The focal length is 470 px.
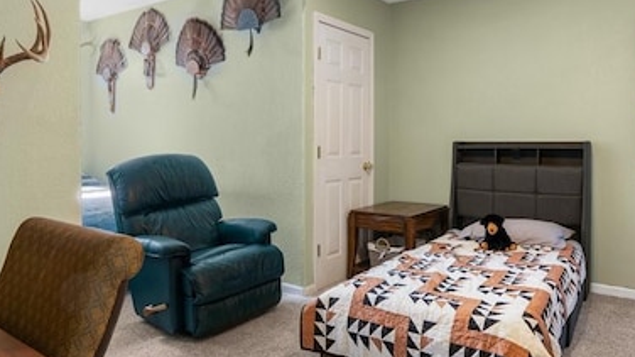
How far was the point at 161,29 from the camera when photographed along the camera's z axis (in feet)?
14.9

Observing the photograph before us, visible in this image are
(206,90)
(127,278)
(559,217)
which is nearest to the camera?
(127,278)

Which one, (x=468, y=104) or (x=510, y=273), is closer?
(x=510, y=273)

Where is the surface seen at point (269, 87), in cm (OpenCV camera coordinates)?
(-38, -75, 380)

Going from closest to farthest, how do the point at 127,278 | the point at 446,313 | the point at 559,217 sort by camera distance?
the point at 127,278, the point at 446,313, the point at 559,217

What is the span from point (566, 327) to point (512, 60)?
2.19 metres

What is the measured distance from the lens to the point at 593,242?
3445 millimetres

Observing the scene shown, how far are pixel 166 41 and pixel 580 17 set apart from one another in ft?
12.0

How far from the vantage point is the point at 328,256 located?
3917 mm

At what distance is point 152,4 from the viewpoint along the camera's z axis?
4627 mm

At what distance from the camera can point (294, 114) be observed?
365cm

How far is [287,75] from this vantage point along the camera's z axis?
12.0 feet

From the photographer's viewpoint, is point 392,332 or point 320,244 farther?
point 320,244

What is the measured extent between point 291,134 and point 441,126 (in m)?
1.43

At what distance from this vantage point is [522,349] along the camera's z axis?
73.4 inches

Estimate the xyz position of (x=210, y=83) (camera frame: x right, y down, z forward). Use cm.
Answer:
(-94, -85, 421)

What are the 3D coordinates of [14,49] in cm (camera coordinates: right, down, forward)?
(-124, -53, 201)

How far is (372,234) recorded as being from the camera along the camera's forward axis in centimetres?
427

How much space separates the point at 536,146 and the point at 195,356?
113 inches

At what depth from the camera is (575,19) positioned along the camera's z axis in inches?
134

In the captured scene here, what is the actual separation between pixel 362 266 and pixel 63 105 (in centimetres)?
278

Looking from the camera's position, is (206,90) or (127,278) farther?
(206,90)

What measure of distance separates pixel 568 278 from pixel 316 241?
6.10ft
